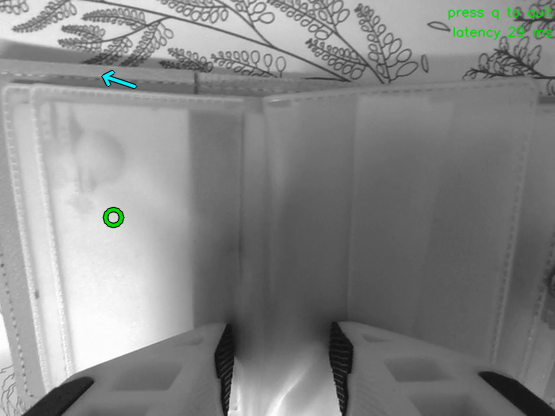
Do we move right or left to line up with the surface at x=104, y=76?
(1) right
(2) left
(2)
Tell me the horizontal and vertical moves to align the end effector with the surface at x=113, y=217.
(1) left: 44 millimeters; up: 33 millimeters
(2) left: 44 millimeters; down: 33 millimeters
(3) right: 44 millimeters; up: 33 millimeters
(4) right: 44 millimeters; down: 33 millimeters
(1)
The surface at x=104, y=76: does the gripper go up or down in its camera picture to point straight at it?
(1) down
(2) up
(2)
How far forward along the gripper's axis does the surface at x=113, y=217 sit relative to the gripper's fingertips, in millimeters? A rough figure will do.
9 millimeters
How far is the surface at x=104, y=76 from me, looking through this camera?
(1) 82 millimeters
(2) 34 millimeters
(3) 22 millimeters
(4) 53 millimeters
(1)
